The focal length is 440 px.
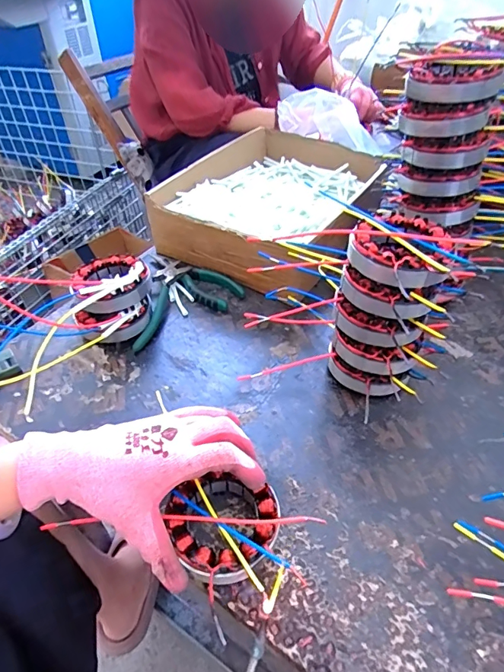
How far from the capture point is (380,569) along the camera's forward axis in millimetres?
333

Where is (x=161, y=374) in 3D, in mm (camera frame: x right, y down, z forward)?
(-97, 41, 472)

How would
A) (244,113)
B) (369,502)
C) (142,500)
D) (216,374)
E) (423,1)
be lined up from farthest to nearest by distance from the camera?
(423,1) > (244,113) > (216,374) > (369,502) > (142,500)

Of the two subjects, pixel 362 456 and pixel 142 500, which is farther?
pixel 362 456

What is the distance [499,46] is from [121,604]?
852 millimetres

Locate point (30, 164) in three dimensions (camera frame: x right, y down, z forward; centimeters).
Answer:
(-77.8, -59.9, 153.6)

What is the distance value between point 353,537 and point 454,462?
0.122m

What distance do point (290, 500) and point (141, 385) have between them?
0.195 m

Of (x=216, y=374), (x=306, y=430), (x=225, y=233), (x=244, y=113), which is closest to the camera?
(x=306, y=430)

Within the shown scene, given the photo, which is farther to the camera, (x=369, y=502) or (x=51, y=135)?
(x=51, y=135)

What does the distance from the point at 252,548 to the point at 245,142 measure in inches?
24.16

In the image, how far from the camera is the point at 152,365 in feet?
1.586

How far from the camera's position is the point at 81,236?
125.6 cm

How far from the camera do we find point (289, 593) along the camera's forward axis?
32.1 centimetres

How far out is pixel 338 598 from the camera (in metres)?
0.319

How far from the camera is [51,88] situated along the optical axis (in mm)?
1209

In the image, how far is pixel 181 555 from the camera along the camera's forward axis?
0.314 m

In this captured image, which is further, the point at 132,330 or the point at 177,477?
the point at 132,330

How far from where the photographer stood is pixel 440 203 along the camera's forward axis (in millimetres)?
485

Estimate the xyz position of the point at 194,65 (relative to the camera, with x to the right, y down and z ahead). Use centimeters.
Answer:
(-11.1, -52.5, 84.9)

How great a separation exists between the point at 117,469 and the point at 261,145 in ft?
2.034

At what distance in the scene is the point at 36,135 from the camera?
4.447 feet

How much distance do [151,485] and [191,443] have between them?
0.041 meters
